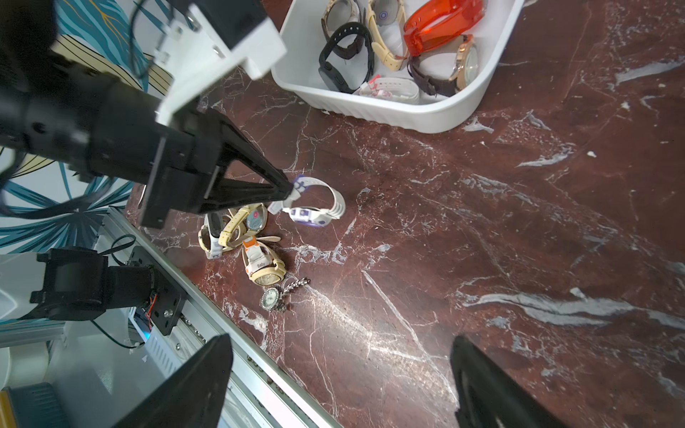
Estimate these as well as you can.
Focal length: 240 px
Q: If a banner gradually covered the image from the top down, which of the dark-faced smartwatch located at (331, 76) or the cream-strapped watch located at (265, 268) would be hidden first?
A: The dark-faced smartwatch.
Q: Going from the top of the image toward the bottom, which do you get to later: the cream-strapped watch or the dark-faced smartwatch?
A: The cream-strapped watch.
